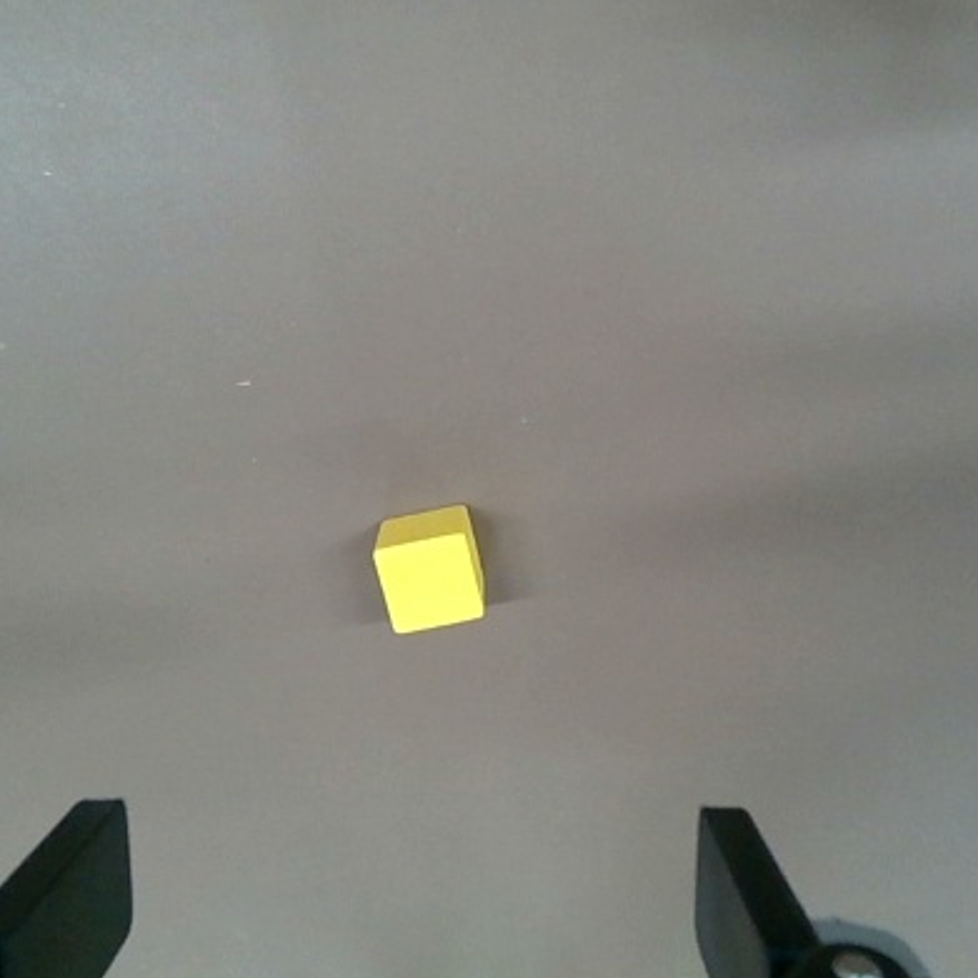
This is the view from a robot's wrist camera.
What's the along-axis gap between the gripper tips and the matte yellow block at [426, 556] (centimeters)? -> about 33.8 centimeters
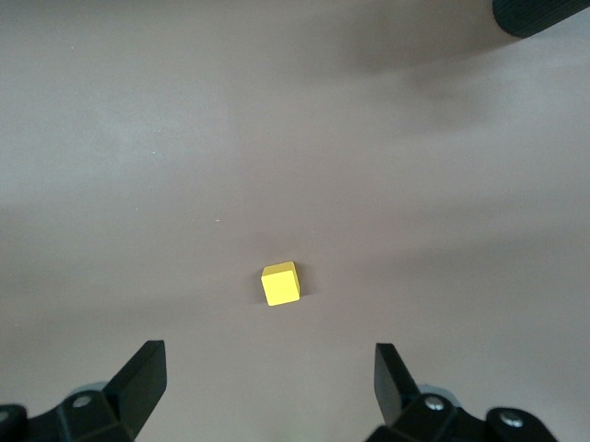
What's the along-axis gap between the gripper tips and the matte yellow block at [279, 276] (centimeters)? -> about 36.7 centimeters
